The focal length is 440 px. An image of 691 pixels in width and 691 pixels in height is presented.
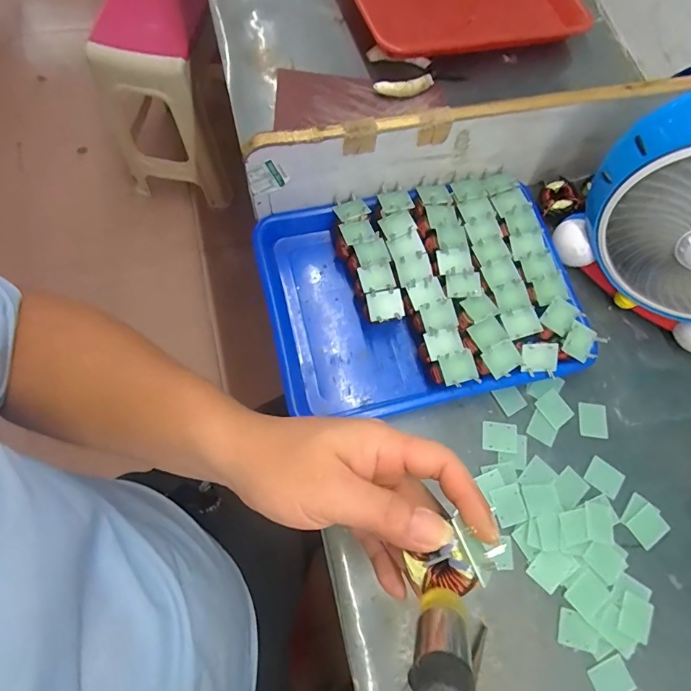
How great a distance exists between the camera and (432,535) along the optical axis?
0.229m

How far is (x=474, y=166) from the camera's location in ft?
1.663

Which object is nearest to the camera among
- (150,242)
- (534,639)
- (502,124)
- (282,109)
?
(534,639)

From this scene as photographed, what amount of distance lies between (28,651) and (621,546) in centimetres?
47.6

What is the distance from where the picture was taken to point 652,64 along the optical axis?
2.109ft

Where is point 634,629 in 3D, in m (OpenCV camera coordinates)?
(0.264, 0.259, 0.401)

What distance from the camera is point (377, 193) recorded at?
504 millimetres

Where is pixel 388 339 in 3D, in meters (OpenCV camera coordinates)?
(0.048, -0.007, 0.484)

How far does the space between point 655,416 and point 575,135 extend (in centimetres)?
32.6

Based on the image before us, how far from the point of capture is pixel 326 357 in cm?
46.7

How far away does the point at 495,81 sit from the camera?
637 millimetres

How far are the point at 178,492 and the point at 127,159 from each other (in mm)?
1223

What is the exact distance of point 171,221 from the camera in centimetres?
141.5

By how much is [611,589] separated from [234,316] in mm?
1363

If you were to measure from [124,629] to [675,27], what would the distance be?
0.902m

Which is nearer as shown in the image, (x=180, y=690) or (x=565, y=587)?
(x=180, y=690)

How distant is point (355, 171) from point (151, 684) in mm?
461

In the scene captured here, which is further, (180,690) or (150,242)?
(150,242)

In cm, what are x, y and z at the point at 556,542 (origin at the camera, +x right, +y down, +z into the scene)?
(19.8, 18.4, 41.1)

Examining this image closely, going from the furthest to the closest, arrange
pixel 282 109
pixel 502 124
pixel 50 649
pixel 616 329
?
1. pixel 282 109
2. pixel 616 329
3. pixel 502 124
4. pixel 50 649

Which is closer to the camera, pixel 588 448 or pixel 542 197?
pixel 588 448

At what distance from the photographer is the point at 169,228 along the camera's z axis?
1.431m

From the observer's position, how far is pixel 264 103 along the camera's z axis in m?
0.695
